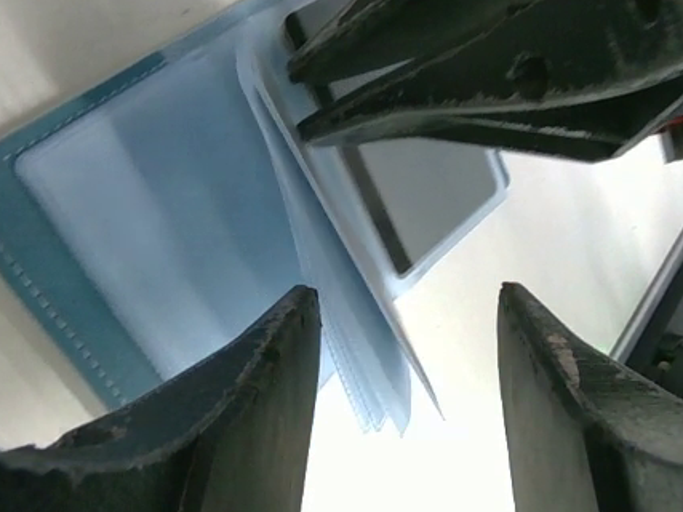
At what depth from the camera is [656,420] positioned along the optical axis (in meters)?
0.075

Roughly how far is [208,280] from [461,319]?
112 millimetres

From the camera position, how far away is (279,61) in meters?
0.187

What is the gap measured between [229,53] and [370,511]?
152 mm

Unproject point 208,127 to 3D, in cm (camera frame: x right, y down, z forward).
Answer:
(-3.3, -3.2, 17.5)

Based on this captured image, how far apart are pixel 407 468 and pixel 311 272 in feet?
0.298

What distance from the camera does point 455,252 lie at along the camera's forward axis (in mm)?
248

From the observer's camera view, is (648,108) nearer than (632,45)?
No

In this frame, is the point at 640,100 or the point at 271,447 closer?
the point at 271,447

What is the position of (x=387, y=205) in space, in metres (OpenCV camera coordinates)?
(0.015, -0.015, 0.210)

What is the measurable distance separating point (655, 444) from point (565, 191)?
24.3 centimetres

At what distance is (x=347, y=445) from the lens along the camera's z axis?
0.738ft

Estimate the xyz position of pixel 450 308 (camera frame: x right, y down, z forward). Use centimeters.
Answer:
(4.0, 1.9, 25.0)

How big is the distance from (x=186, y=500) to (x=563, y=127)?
0.118m

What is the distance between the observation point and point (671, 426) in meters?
0.073

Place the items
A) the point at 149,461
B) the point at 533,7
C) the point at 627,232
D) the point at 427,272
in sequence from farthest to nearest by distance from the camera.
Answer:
the point at 627,232 → the point at 427,272 → the point at 533,7 → the point at 149,461

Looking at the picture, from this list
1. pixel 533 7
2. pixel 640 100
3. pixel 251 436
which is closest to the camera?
pixel 251 436

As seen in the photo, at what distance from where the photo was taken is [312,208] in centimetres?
19.1

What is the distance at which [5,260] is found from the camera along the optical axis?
0.495 feet

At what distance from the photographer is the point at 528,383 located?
0.340 ft

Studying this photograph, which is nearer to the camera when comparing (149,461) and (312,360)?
(149,461)

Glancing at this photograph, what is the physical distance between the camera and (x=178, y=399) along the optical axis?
9.0cm

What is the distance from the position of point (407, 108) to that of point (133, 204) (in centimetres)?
6.8
